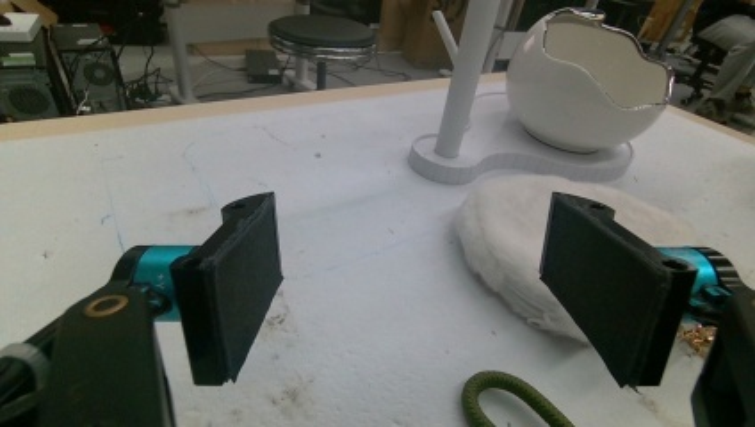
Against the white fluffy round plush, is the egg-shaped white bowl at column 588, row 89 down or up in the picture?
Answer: up
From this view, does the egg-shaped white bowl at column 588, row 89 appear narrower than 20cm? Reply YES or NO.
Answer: YES
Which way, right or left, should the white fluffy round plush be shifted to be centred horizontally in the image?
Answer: left
